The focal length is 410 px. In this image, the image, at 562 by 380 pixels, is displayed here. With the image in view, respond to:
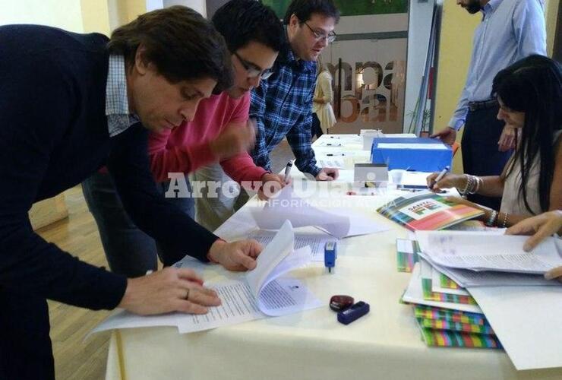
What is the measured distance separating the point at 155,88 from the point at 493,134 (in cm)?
187

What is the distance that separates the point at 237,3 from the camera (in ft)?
4.05

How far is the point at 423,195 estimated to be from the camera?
1416 mm

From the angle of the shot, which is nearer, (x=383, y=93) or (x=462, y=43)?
(x=462, y=43)

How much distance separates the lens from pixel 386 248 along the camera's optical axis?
1052 millimetres

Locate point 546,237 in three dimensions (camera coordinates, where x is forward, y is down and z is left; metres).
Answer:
(0.90, 0.10, -0.58)

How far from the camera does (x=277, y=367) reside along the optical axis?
688 millimetres

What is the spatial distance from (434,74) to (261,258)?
153 inches

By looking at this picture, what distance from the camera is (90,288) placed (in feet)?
2.25

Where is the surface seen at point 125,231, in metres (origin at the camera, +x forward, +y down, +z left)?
(1.46, 0.15, 0.55)

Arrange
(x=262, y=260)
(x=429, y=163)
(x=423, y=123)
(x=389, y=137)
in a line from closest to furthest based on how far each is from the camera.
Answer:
(x=262, y=260) → (x=429, y=163) → (x=389, y=137) → (x=423, y=123)

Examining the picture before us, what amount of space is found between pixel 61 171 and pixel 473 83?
2.19 meters

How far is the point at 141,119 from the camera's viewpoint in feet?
2.79

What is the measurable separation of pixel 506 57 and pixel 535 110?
1023 mm

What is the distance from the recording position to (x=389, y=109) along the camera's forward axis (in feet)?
20.2

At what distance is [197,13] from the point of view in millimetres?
780

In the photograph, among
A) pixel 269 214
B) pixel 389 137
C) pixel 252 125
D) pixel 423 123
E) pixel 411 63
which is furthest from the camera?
pixel 411 63

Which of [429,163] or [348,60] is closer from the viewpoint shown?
[429,163]

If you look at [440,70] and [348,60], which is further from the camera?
[348,60]

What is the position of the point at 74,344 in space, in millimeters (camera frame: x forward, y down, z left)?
(1845, 700, 937)

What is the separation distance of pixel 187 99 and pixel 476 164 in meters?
1.87

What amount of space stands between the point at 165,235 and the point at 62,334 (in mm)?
1320

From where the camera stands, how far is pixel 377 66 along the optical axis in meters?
6.02
